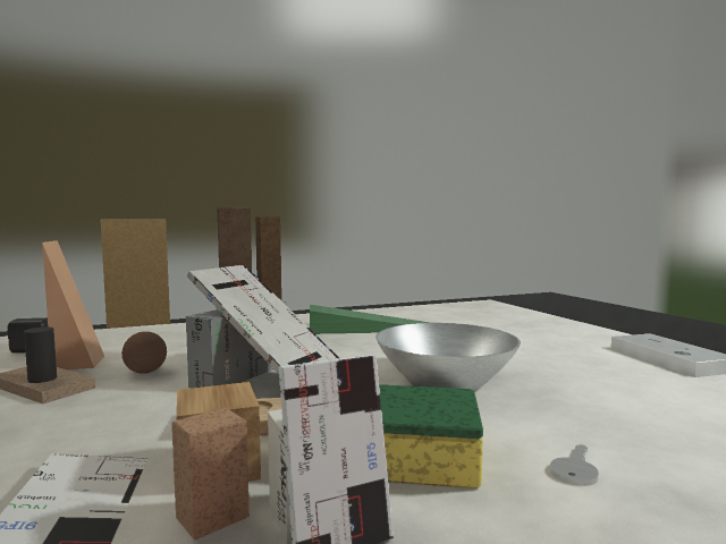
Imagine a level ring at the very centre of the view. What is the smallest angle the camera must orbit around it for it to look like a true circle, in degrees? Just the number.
84
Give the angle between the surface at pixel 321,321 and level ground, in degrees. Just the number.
90
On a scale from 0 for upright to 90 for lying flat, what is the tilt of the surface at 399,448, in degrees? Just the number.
0
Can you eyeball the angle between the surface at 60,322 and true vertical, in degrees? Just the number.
0
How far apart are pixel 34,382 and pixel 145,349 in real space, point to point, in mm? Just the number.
88
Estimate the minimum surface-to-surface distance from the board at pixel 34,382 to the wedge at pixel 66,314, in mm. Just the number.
7
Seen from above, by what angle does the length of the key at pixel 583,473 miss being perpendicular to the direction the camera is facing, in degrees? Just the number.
50
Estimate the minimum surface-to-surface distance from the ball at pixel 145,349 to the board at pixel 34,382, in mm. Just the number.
32
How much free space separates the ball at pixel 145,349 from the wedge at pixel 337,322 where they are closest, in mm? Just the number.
192
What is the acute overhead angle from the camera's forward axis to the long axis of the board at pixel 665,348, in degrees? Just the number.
16
